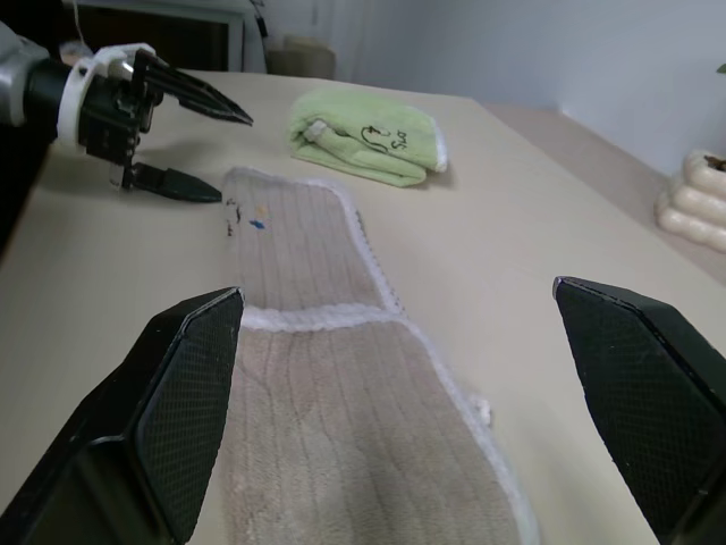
**In this image, is the towel at column 340, row 432 over 100 mm away from the camera? Yes or no?**
Yes.

**Give an estimate of the distance between the point at column 377, row 114 and the towel at column 340, row 432. I need it in millimeters. Number only.**
372

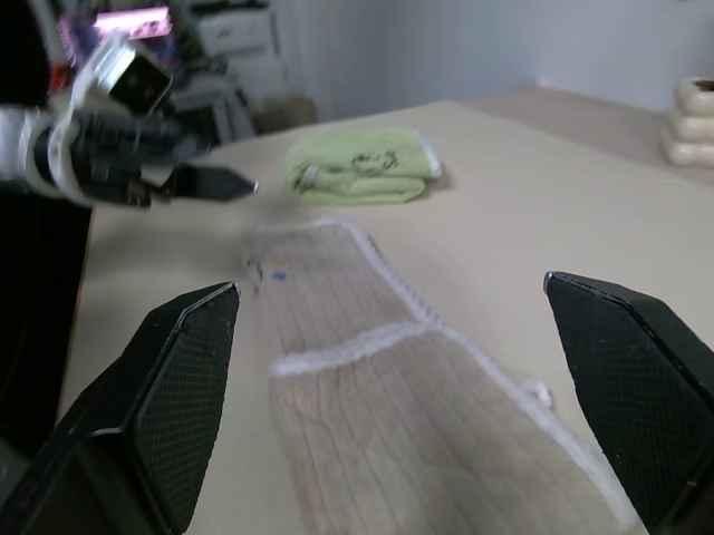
**In this image, is the point at column 144, row 356 over 100 mm away from the camera? Yes or no?**
No.

**Give an estimate of the distance between the towel at column 379, row 379 and the point at column 316, row 295. I need it in millimeters. Number only.**
99

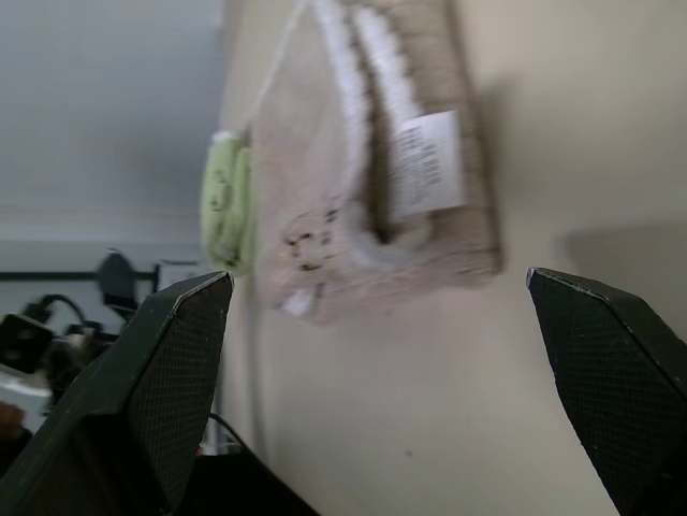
**In this image, is the white tag at column 428, row 163 over 80 mm away from the camera? Yes or no?**
Yes.

**Give an estimate of the distance between the point at column 183, row 358 and the white tag at column 428, row 163. I need it in millimeters. Number only.**
81

